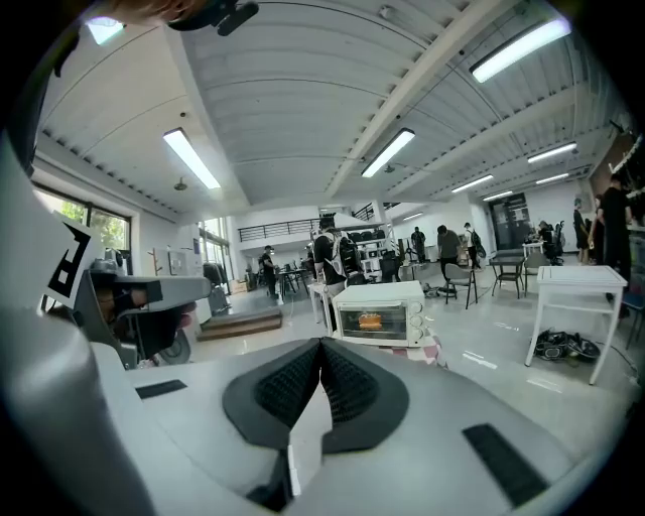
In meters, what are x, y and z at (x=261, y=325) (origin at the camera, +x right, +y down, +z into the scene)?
(-1.214, 1.249, 2.778)

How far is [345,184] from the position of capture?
11.198 feet

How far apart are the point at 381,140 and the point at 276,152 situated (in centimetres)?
164.9

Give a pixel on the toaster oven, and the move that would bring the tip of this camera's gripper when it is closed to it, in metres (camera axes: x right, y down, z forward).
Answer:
(381, 312), offset (0.274, 0.176, 0.536)

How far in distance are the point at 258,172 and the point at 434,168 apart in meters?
3.650

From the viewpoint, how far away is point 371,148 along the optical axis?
2.146 m

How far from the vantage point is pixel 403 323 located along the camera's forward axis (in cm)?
60.1

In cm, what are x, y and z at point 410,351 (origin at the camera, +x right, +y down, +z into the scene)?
(40.2, 40.5, 57.6)

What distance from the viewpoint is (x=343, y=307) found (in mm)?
727

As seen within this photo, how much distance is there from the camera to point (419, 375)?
0.052 m

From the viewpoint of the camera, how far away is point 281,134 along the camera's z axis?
1595 millimetres

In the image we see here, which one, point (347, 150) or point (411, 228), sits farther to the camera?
point (411, 228)

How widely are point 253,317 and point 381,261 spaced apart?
9.518ft

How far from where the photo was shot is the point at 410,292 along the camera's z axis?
1.988 ft

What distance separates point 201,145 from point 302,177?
2.001m

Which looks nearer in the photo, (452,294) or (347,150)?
(347,150)

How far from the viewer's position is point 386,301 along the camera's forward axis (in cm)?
61.8

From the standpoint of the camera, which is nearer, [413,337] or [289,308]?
[413,337]
